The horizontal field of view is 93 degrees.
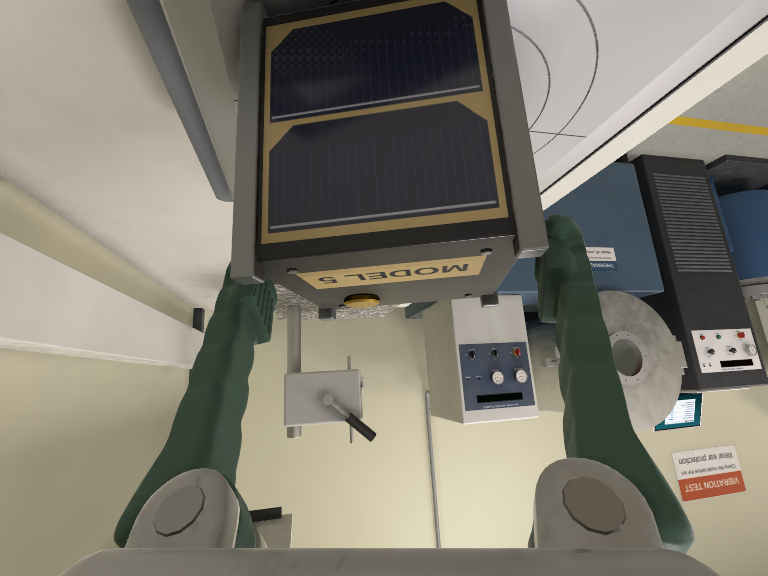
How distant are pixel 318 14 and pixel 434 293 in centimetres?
12.8

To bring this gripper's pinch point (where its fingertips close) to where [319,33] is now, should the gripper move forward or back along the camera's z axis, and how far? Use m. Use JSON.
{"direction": "back", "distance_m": 0.037}

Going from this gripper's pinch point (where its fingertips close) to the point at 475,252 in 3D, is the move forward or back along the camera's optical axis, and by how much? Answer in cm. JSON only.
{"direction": "back", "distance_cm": 5.1}

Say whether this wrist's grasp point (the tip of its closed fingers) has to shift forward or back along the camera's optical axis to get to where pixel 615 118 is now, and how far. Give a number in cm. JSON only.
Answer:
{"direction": "forward", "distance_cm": 5.1}

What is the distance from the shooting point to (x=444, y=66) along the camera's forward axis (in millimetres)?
128

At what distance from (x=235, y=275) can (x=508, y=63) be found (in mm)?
114

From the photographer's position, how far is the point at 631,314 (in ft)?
5.44

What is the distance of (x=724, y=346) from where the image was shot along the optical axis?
1.79 m

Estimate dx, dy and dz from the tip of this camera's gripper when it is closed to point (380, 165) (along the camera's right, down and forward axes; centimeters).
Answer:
(-0.8, -2.8, -5.4)

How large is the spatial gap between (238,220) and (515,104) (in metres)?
0.10

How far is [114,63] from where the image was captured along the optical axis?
0.27 metres

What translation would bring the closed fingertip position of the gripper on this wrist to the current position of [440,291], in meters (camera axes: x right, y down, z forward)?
(0.021, 0.014, 0.006)

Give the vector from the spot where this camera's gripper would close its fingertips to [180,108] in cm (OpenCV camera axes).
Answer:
(-12.6, -9.3, 3.9)

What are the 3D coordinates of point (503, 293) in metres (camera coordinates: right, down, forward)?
(0.518, 0.024, 1.589)

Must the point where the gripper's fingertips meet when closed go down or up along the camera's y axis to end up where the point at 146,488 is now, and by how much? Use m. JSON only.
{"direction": "down", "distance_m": 0.056}

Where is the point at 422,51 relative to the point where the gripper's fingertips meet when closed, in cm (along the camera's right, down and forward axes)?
(0.7, -7.1, -4.6)

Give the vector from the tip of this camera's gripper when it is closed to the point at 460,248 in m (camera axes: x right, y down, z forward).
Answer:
(0.018, 0.000, -0.056)

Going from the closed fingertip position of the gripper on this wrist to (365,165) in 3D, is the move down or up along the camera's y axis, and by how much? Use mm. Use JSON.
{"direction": "up", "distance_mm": 29}

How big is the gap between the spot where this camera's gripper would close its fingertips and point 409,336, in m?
2.09

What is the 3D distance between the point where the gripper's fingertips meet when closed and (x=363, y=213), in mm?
60
